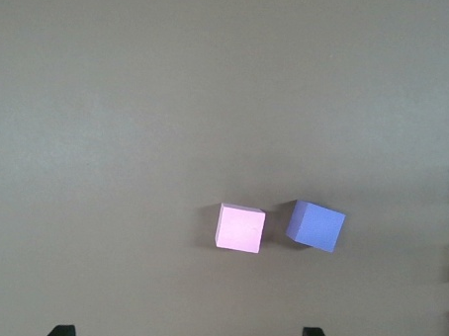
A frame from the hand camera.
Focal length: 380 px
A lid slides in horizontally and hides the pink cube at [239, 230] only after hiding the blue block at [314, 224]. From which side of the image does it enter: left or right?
Right
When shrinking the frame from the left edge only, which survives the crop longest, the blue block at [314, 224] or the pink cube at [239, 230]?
The blue block
